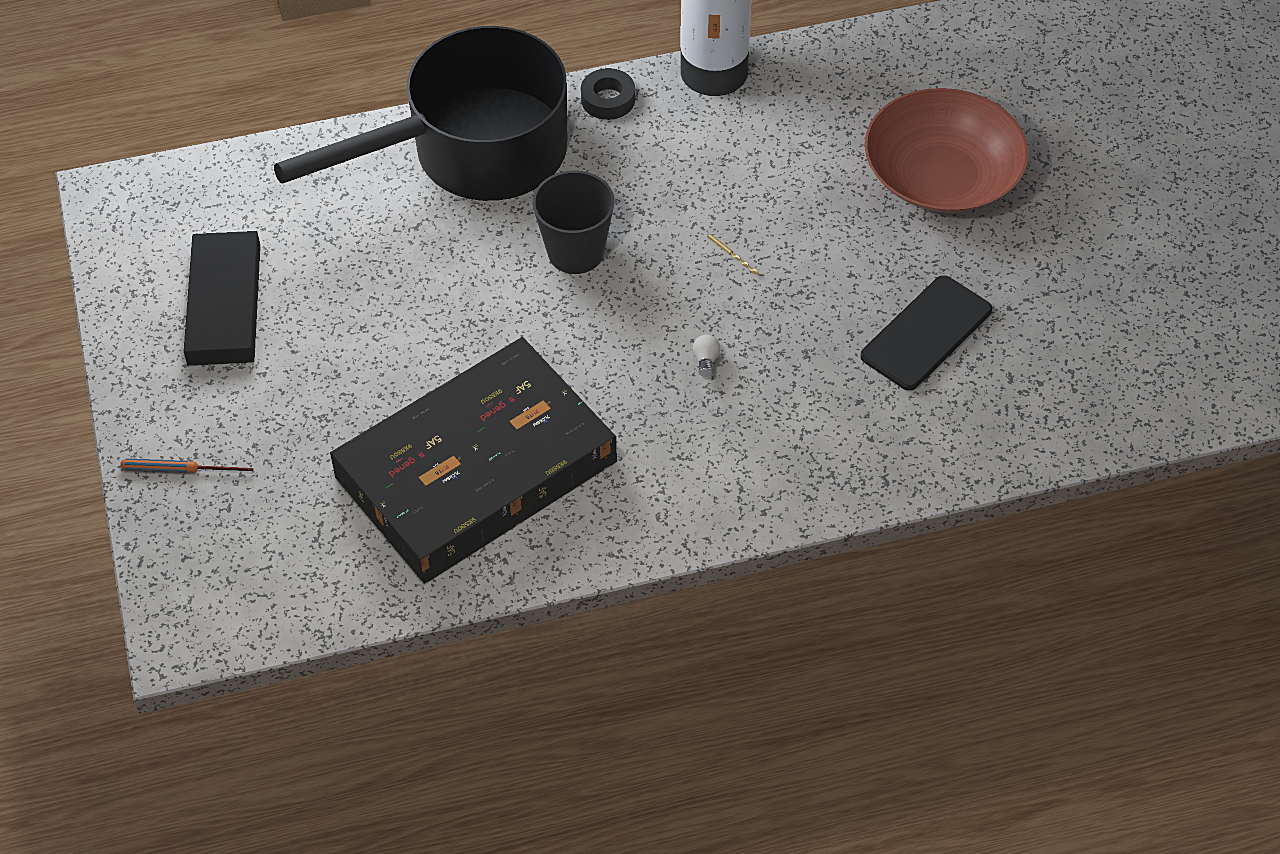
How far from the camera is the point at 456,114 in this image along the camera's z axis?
2.47 metres

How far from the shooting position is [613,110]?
2456 millimetres

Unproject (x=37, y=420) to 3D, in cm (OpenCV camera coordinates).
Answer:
(-80.7, -0.9, 299.6)

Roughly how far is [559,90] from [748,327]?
0.35 m

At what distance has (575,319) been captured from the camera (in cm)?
230.6

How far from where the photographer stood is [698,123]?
2.46 meters

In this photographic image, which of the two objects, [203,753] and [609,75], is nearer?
[609,75]

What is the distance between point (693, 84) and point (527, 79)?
0.18 meters

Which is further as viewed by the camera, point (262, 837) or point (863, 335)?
point (262, 837)

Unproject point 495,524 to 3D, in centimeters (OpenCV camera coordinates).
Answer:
(-13.8, 9.3, 213.2)

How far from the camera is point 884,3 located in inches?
135.45

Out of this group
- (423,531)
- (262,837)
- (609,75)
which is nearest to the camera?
(423,531)

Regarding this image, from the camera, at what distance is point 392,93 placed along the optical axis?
3.34 m

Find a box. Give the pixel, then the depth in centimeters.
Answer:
(222, 298), 229.4 centimeters

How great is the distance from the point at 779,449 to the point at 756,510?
0.250 ft

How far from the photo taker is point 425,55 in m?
2.40

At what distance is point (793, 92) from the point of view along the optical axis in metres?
2.49

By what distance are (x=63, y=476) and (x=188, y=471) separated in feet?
2.67
